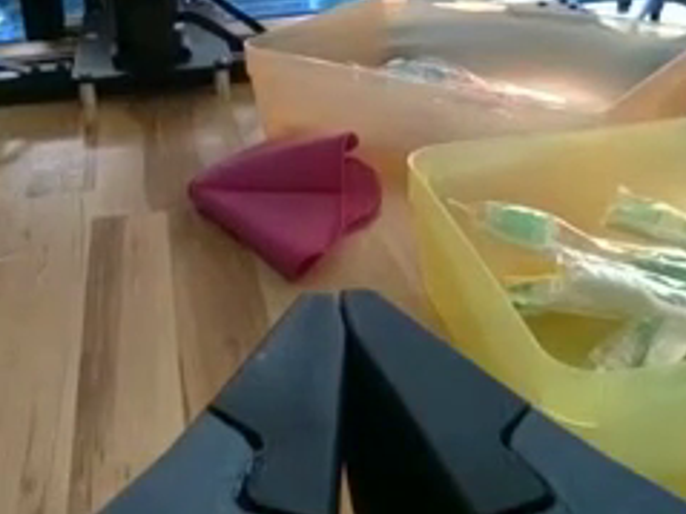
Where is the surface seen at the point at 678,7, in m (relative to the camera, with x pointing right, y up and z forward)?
(1.430, 1.075, 4.012)

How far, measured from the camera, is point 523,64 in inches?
27.46

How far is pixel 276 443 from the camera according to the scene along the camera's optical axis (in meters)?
0.069

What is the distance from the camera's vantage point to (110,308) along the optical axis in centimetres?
44.8

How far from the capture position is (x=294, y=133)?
24.21 inches

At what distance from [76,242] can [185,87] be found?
0.842 feet

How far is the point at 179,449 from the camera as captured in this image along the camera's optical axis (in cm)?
6.8

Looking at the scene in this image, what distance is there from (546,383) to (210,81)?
1.628ft

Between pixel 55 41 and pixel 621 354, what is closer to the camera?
pixel 621 354

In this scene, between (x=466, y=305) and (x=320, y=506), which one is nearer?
(x=320, y=506)

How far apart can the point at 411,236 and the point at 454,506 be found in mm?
446

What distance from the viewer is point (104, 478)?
13.71 inches

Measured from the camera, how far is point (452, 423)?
0.073 m

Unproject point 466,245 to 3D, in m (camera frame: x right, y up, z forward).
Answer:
(0.047, 0.005, 0.364)

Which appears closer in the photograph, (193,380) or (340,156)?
(193,380)

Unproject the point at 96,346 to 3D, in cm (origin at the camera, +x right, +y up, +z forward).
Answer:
(-11.3, -4.0, 42.2)

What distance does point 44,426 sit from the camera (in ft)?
1.227

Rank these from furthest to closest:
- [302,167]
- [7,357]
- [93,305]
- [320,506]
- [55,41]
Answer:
[55,41] > [302,167] > [93,305] > [7,357] > [320,506]

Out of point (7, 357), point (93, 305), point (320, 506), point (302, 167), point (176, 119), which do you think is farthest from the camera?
point (176, 119)

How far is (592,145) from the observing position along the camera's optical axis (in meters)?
0.461

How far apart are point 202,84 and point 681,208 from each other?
0.398m

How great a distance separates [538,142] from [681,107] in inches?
7.14

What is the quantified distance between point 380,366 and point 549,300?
33.9 centimetres
